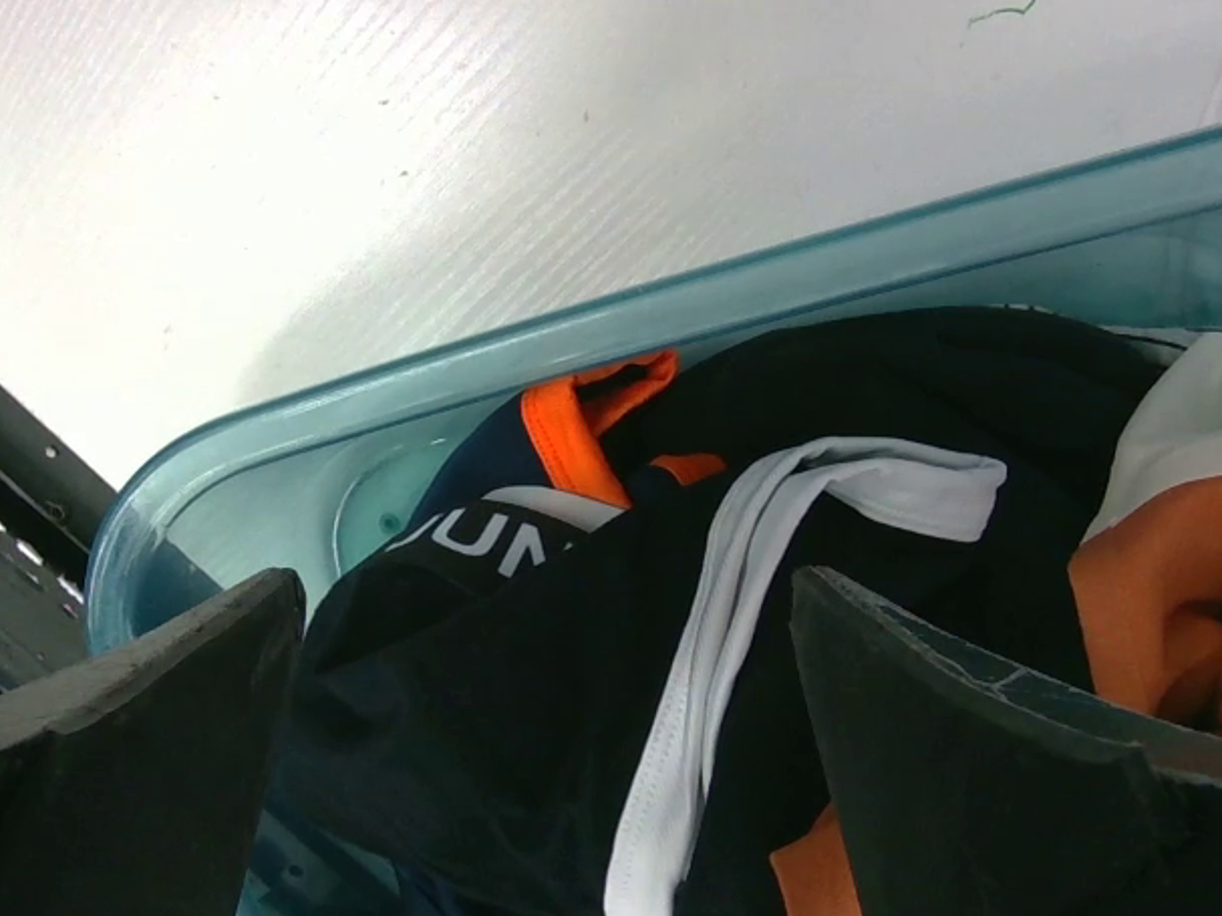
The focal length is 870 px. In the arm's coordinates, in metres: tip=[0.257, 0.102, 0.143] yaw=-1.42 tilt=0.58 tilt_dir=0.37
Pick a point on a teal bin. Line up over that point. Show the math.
Teal bin: at (1186, 200)
Where the gripper would land: (591, 447)
Error right in the image ~ 0.114 m
Error up in the image ~ 0.064 m
Image right, in the arm's axes = (cos(yaw), sin(yaw)) = (cos(-1.42), sin(-1.42)) = (0.150, -0.989)
Image up, in the arm's axes = (-sin(yaw), cos(yaw)) = (0.989, 0.150)
Move = error right * image right + error up * image up = 0.114 * (0.150, -0.989) + 0.064 * (0.989, 0.150) = (0.080, -0.103) m
New position = tip + move = (0.257, 0.102) + (0.080, -0.103) = (0.337, -0.001) m
Distance to move = sqrt(0.080**2 + (-0.103)**2) = 0.130 m
Lined up already (within 0.02 m)? 0.130 >= 0.02, so no
